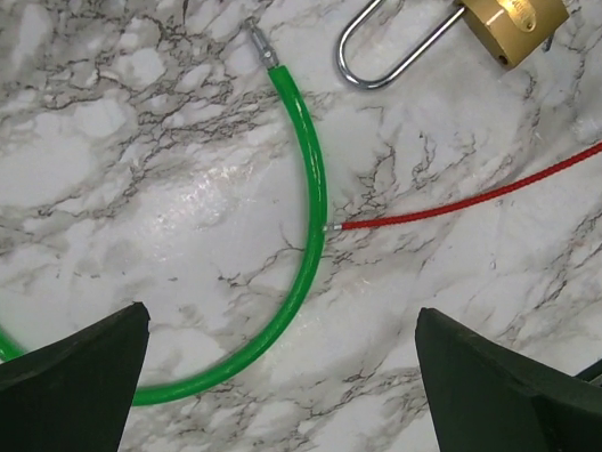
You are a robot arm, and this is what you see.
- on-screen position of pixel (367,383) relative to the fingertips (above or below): below
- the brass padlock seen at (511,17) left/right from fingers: right by 13.6 cm
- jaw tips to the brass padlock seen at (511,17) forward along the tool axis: 20.7 cm
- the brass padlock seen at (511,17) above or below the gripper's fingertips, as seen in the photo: above
